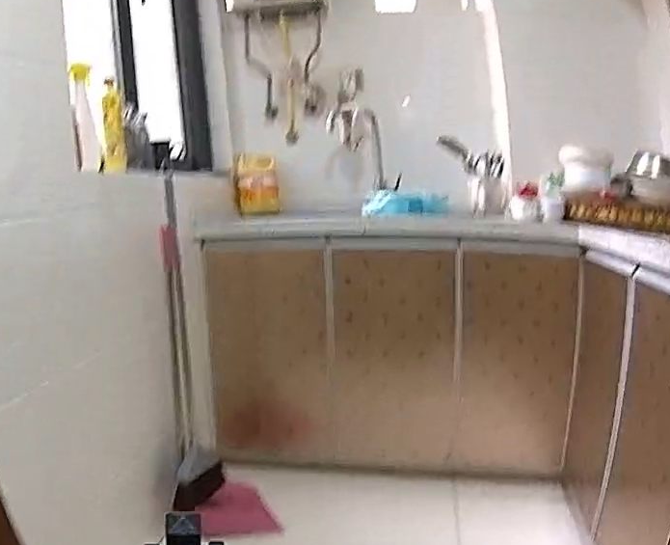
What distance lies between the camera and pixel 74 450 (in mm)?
1020

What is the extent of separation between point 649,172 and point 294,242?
3.485 feet

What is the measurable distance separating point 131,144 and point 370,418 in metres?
1.056

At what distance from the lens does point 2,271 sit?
85.4 cm

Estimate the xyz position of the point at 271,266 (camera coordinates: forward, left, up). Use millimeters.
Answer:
(1767, 188, 17)

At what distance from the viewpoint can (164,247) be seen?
144.1 cm

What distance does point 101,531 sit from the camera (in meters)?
1.086

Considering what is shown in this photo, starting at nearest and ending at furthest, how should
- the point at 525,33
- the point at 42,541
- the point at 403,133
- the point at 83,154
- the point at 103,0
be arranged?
1. the point at 42,541
2. the point at 83,154
3. the point at 103,0
4. the point at 525,33
5. the point at 403,133

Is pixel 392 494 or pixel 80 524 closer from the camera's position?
pixel 80 524

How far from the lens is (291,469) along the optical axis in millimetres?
1867

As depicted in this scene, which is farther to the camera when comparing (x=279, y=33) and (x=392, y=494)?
(x=279, y=33)

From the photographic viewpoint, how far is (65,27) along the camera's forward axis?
1.071 metres

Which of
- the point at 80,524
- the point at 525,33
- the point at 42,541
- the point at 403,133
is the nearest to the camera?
the point at 42,541

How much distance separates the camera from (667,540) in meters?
0.903

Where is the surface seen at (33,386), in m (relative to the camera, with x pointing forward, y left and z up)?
(0.912, 0.515, -0.184)

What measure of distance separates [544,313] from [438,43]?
1.047m

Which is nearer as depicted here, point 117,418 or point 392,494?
point 117,418

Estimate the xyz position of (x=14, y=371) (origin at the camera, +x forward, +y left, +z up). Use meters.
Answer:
(0.865, 0.523, -0.150)

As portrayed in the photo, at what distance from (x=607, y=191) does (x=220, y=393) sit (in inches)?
53.27

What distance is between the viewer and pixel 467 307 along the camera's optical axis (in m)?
1.707

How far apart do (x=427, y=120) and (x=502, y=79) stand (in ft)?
1.229

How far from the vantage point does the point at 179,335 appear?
1.484m

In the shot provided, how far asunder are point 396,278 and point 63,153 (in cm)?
99.2
